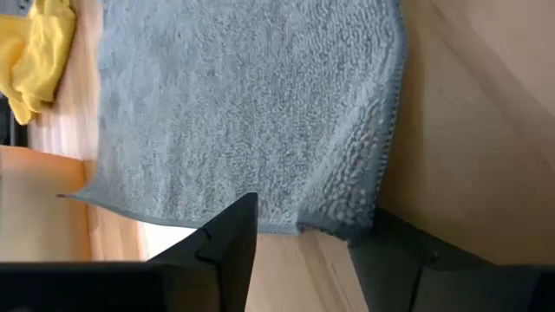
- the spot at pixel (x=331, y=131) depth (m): 0.107
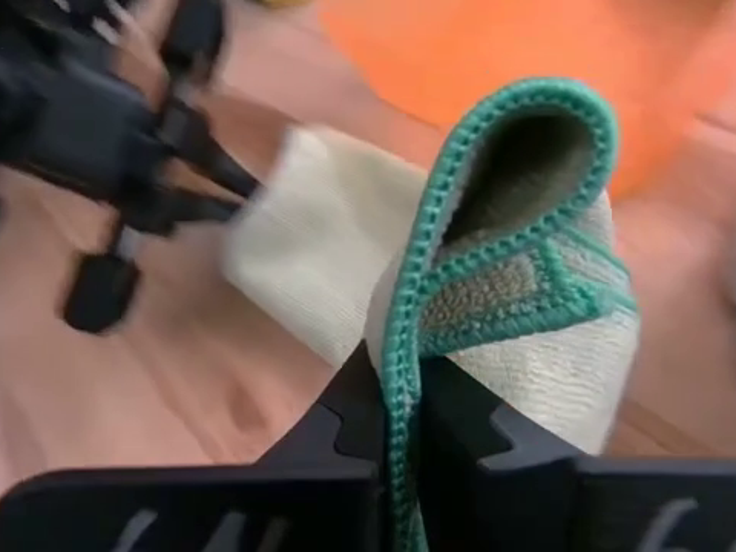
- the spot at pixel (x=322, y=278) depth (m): 0.265
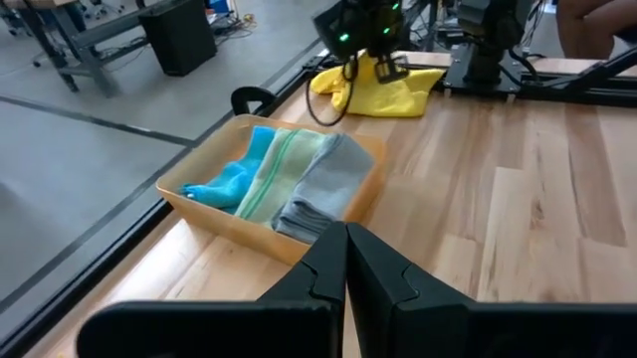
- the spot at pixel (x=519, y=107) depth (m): 0.547
